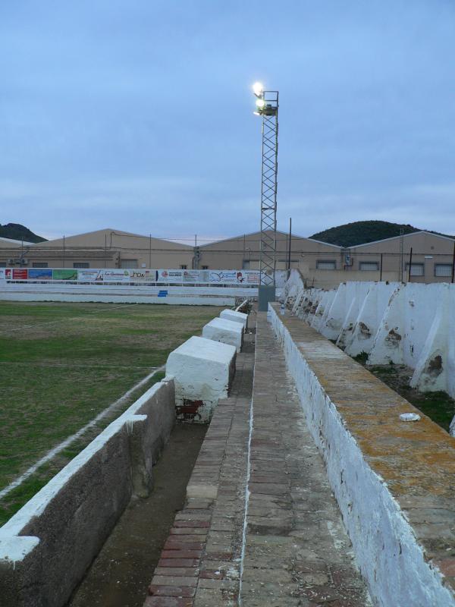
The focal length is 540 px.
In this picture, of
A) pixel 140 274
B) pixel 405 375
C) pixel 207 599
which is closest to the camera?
pixel 207 599

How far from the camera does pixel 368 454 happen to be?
2338mm

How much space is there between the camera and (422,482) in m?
2.04

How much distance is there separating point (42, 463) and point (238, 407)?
246 centimetres

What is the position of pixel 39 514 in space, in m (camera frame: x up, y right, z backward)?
(-1.20, -1.07, -3.08)

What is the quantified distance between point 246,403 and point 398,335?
2.58 m

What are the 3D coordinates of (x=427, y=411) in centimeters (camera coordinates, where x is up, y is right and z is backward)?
(-103, 191, -521)

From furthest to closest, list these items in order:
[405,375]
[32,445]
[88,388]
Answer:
[88,388]
[405,375]
[32,445]

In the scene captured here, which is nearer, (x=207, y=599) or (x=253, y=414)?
(x=207, y=599)

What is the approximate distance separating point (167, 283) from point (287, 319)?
2743 centimetres

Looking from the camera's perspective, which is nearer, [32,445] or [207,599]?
[207,599]

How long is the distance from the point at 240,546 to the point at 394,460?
1393 millimetres

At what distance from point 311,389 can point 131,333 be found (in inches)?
516

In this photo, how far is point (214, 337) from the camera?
11047 mm

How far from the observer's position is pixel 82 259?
50.5 metres

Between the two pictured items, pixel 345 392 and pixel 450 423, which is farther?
pixel 450 423

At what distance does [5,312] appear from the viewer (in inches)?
953

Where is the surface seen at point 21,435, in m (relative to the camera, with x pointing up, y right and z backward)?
(-1.48, -2.32, -6.14)

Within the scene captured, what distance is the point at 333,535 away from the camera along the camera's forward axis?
8.48 ft

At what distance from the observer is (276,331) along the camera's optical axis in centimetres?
1102

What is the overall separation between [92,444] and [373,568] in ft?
9.13

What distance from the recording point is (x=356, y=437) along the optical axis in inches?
101

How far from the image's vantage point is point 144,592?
3477 millimetres
